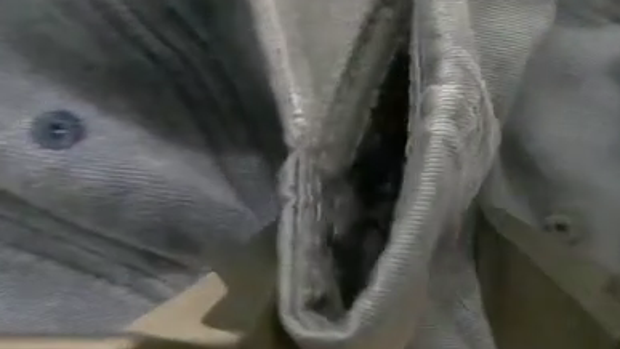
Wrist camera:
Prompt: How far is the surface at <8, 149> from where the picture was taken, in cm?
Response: Somewhere near 10.4 cm.

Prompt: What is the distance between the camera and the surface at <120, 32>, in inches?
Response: About 3.9 in from the camera.

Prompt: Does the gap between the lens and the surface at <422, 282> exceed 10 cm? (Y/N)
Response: N

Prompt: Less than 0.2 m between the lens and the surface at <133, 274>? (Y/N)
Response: Y

